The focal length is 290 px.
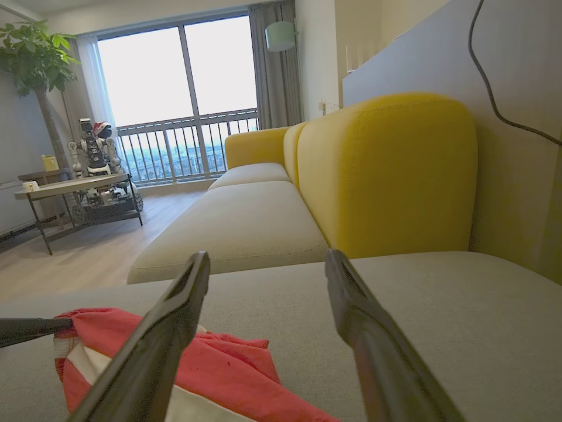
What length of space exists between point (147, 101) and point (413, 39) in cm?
388.2

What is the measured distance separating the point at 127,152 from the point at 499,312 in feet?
15.062

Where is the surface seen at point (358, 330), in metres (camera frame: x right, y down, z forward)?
(0.021, 0.032, 0.077)

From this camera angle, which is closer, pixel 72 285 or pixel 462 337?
pixel 462 337

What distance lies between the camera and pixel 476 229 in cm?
69.1

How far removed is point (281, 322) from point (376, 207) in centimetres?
40.3

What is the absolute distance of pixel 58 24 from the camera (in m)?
3.440

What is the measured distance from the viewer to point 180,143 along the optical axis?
4.086 m

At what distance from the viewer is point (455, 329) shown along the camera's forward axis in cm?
34.0

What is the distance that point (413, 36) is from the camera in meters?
0.949

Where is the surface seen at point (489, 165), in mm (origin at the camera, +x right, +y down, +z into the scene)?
(441, -95, 640)

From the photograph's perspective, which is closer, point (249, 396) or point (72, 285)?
point (249, 396)

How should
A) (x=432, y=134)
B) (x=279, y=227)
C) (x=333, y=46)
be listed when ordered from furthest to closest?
(x=333, y=46), (x=279, y=227), (x=432, y=134)

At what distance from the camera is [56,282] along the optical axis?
4.924ft

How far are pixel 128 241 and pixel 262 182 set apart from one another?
3.791 ft

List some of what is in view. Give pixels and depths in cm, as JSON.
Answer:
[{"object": "garment", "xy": [216, 363], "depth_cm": 23.9}, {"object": "yellow backrest", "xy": [385, 170], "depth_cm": 65.5}]

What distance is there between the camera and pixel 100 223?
2.551 metres

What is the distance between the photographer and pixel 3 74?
272.9 cm
